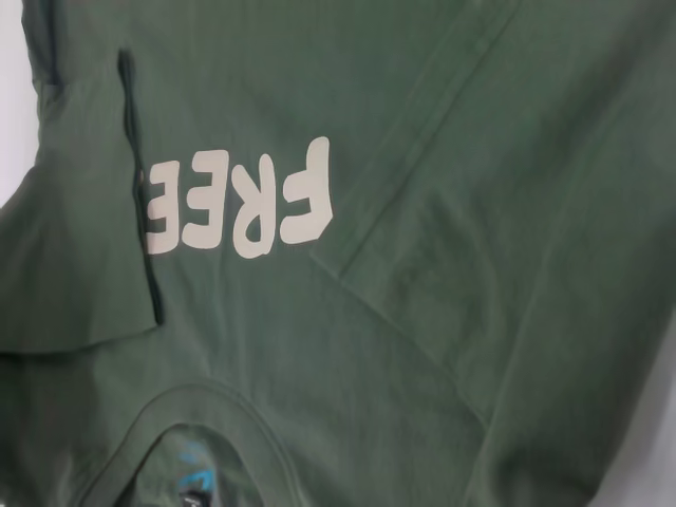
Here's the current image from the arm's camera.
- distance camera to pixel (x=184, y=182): 362 mm
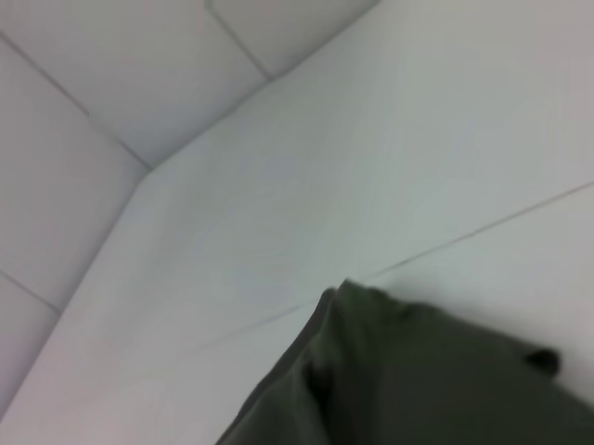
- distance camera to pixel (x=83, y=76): 1081 mm
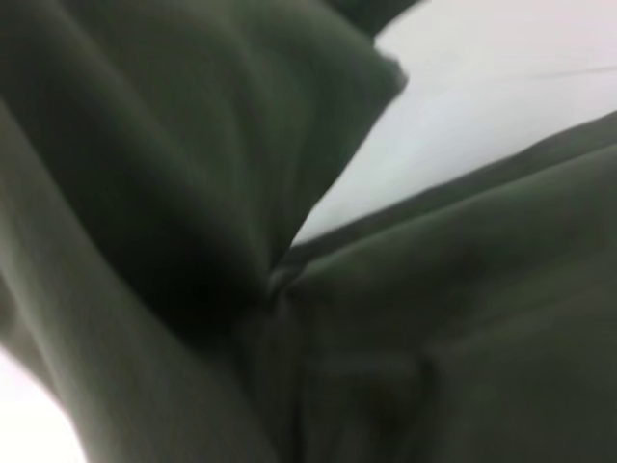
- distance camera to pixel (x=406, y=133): 362 mm
